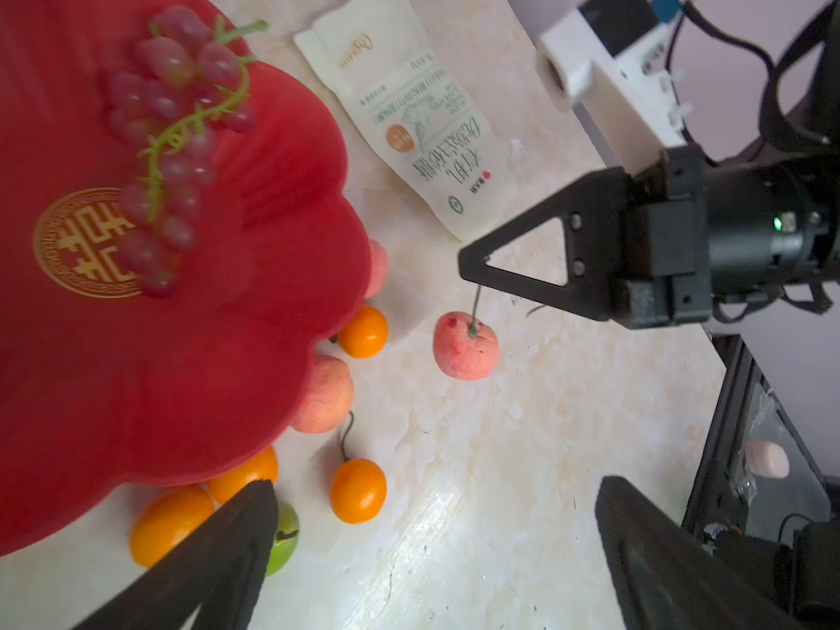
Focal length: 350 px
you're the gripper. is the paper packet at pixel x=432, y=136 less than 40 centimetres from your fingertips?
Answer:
Yep.
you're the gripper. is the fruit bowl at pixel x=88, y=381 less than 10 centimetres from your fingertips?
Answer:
Nope.
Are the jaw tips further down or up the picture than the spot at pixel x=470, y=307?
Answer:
Down.
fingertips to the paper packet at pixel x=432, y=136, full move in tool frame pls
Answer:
0.3 centimetres right; 6.8 centimetres up; 29.0 centimetres forward.
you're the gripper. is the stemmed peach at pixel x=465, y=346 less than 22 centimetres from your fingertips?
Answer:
Yep.
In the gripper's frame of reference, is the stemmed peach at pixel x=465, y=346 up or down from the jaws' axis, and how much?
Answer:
2.1 centimetres down.
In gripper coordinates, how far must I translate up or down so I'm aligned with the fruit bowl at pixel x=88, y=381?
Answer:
2.2 centimetres down.
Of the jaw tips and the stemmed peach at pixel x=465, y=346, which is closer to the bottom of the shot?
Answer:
The jaw tips.
